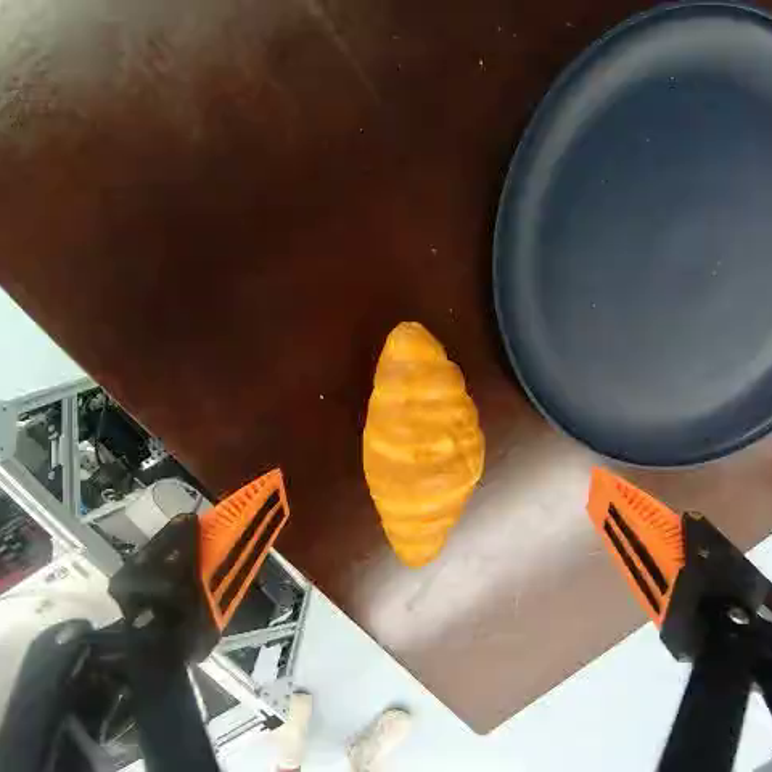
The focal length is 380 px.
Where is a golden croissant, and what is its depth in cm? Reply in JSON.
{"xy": [423, 435], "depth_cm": 19.8}
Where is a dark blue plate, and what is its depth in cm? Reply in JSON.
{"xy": [690, 216], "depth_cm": 23.1}
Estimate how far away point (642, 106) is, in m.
0.21
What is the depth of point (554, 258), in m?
0.22
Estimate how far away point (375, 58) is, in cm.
18.9
